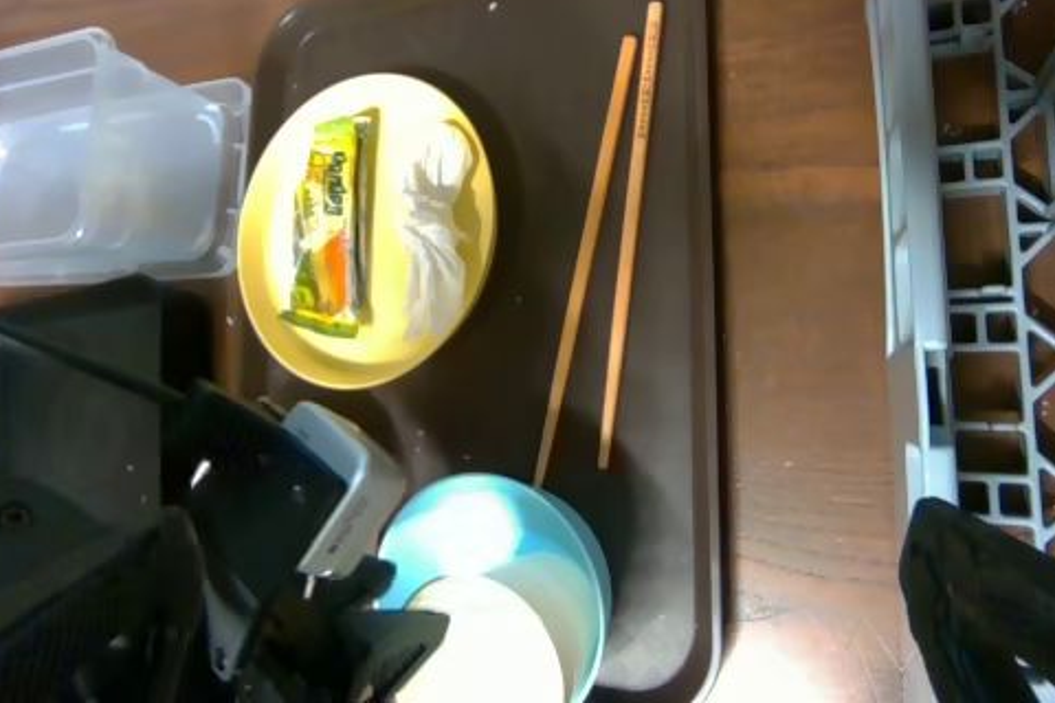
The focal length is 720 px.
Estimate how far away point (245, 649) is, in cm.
21.1
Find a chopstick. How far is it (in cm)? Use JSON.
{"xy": [627, 42], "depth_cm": 36.6}
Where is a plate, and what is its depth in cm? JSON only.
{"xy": [346, 363], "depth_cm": 42.0}
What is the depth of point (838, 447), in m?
0.312
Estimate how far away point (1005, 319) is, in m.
0.279
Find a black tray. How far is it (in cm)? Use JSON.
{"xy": [502, 23], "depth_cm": 40.6}
